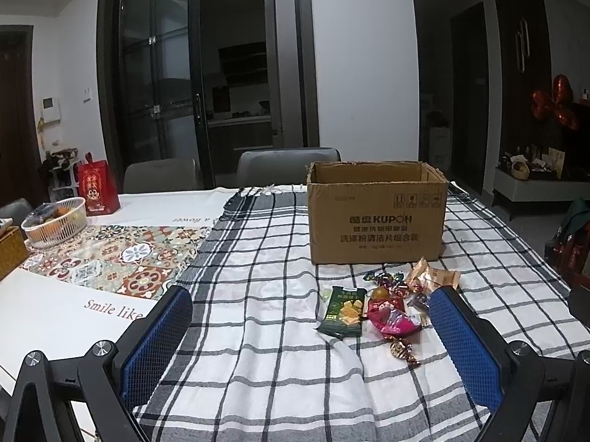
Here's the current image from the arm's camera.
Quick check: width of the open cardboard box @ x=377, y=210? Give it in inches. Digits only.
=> 9.1
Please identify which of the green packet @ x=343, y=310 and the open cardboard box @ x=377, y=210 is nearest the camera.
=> green packet
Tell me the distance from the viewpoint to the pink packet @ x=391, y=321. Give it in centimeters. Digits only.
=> 32.3
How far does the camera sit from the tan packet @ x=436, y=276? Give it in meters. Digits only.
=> 0.398
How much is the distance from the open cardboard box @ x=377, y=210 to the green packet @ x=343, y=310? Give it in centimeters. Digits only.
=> 17.3
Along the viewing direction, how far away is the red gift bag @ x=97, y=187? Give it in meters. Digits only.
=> 0.786
